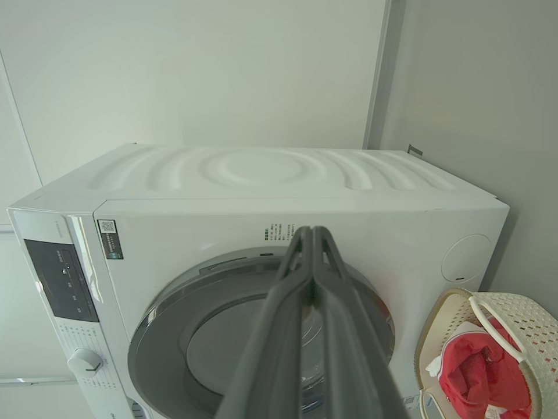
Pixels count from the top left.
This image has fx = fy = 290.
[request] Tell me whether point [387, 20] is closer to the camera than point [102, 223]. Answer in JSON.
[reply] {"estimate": false}
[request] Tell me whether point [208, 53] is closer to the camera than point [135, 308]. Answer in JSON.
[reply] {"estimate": false}
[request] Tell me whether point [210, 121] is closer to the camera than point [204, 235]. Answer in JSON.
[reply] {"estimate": false}
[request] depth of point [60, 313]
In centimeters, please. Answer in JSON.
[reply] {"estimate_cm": 48.6}
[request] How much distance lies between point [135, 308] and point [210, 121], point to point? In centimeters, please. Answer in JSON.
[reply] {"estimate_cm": 66.6}
